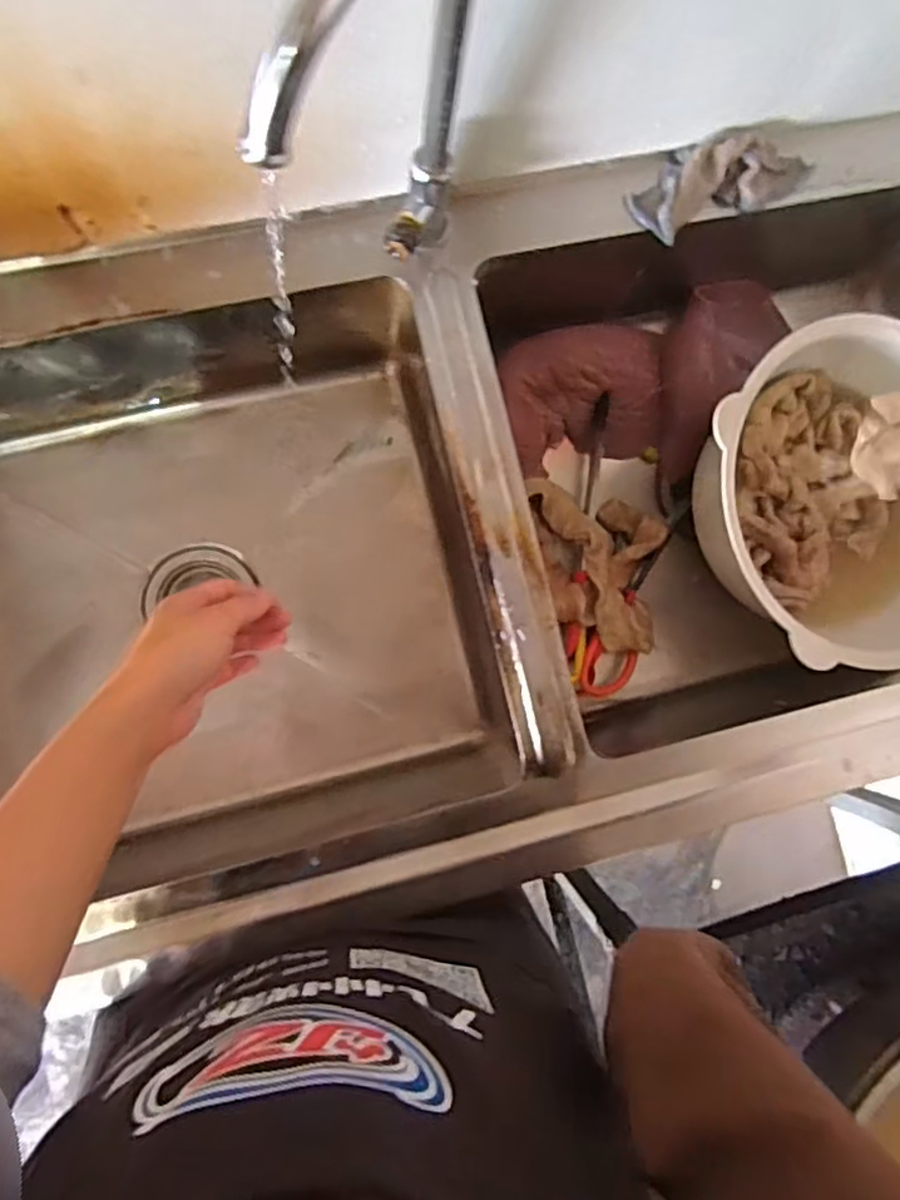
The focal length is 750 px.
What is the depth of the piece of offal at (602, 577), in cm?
75.6
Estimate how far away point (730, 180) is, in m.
0.60
